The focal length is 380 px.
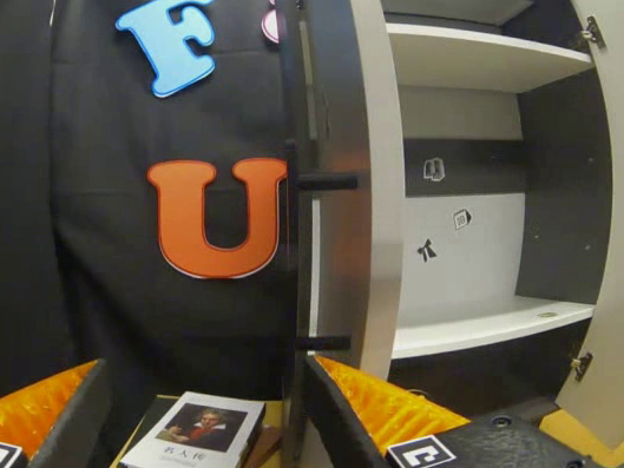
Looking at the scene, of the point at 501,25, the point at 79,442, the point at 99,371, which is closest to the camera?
the point at 79,442

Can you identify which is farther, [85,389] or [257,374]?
[257,374]

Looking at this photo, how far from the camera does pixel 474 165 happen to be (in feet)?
2.11

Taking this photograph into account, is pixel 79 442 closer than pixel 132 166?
Yes

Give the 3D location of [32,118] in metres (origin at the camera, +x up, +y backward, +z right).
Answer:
(0.297, -0.637, -0.627)

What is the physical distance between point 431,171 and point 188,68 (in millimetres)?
586

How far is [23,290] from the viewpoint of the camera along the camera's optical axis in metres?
0.65

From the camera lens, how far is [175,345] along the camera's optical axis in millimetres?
810

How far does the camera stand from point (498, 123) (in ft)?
2.09

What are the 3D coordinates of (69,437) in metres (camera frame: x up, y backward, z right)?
(-0.073, -0.079, -0.066)

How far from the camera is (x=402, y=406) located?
0.368ft

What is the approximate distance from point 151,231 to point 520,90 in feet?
2.71

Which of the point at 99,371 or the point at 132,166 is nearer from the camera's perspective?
the point at 99,371

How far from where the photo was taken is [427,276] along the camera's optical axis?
0.66 metres

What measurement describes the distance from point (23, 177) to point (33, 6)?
1.633ft

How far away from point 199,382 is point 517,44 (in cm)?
97.8

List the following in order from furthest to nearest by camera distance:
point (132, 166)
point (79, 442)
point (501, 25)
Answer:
point (132, 166) → point (501, 25) → point (79, 442)

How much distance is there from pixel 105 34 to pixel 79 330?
0.87m

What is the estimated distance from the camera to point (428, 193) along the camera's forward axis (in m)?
0.64

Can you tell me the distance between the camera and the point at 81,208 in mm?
740

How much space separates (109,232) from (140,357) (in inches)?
14.34

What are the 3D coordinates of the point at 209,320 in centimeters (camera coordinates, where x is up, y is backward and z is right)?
(-22.5, -80.3, -22.3)

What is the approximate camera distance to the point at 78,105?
701 millimetres
